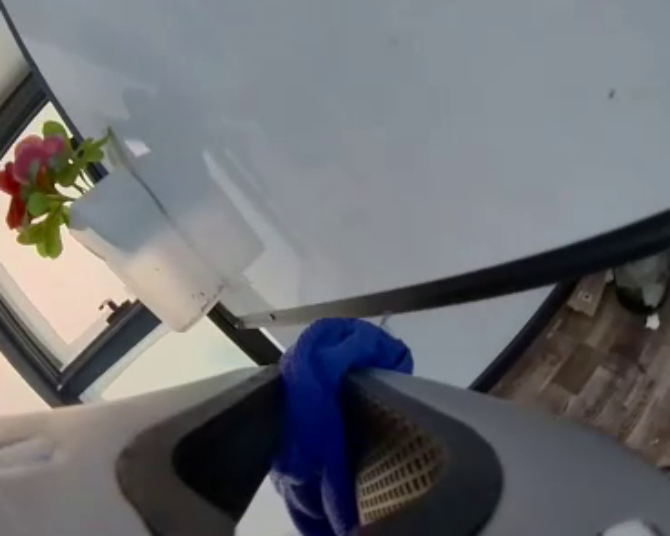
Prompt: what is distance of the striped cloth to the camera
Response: No striped cloth in this image.

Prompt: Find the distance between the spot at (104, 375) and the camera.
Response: Approx. 81 cm.

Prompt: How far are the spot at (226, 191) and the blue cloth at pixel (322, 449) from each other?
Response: Approx. 16 cm.

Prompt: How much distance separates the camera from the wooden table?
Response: Not in this picture.

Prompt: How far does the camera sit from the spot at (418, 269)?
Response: Approx. 15 cm.

